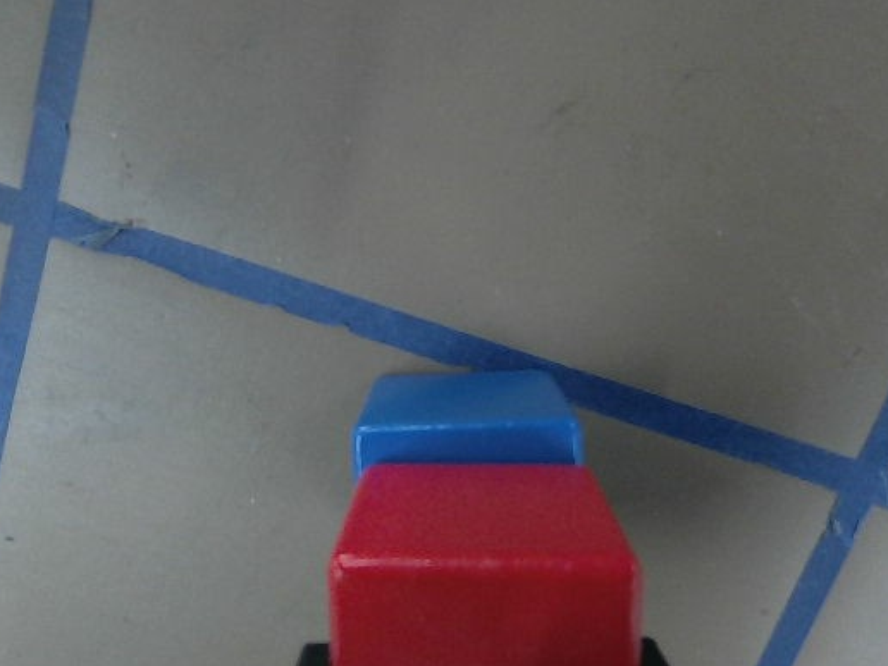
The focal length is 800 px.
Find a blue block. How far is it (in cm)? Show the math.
Location: (465, 424)
Edge pixels: (353, 429), (574, 412)
Span in pixels = sqrt((574 - 353)**2 + (429 - 412)**2) = 222 px
Physical span ~ 4.9 cm
Distance = focal length * physical span / span in pixels = 800 * 4.9 / 222 = 17.7 cm
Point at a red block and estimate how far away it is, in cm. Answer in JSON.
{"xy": [484, 654], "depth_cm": 13.0}
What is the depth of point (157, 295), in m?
0.22
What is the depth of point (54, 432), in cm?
22.7
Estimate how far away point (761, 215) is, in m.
0.21
